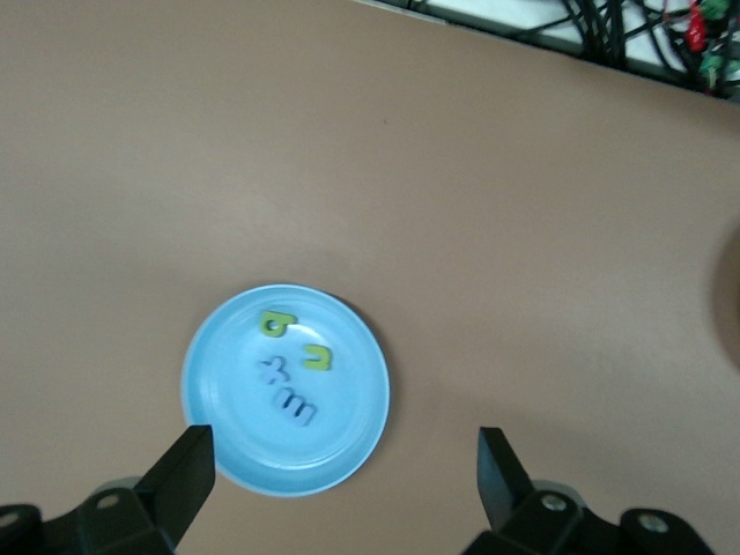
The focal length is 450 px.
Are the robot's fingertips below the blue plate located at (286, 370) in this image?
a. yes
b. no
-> a
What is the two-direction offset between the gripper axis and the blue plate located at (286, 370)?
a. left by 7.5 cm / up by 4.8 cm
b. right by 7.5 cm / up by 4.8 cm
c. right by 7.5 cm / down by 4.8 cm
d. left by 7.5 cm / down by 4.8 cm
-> d
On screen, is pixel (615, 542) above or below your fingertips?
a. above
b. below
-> b
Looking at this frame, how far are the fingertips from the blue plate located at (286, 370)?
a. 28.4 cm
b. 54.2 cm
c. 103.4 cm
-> a
